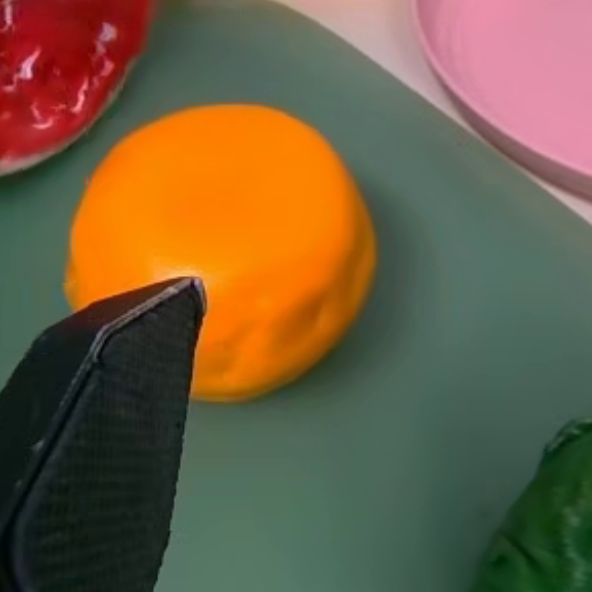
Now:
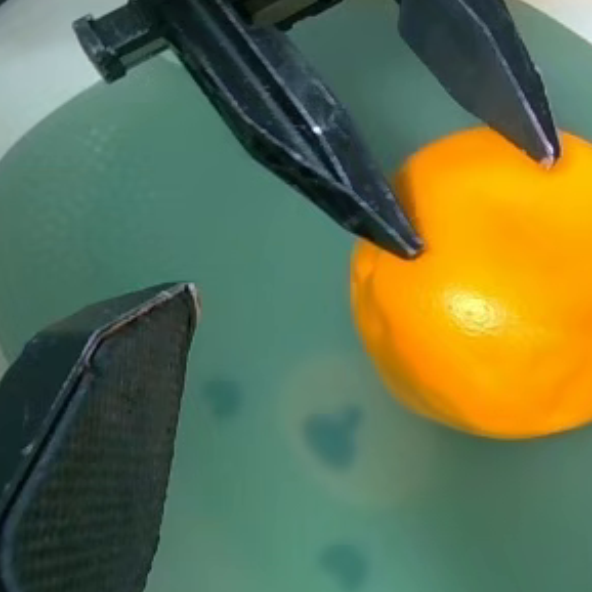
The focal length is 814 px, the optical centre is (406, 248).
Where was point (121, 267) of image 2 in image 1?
out of view
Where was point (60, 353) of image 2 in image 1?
on the gripper
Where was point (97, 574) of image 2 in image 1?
on the gripper
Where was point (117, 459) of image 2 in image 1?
on the gripper
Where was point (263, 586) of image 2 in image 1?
out of view
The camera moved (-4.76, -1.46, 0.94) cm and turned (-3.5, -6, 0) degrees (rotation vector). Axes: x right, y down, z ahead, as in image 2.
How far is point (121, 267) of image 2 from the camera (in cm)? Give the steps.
Match in image 1: out of view, so can't triangulate
Depth by eye ≈ 23.1 cm
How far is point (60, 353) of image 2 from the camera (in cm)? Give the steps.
Match in image 1: it moves with the camera, so can't triangulate
Depth by eye ≈ 7.3 cm
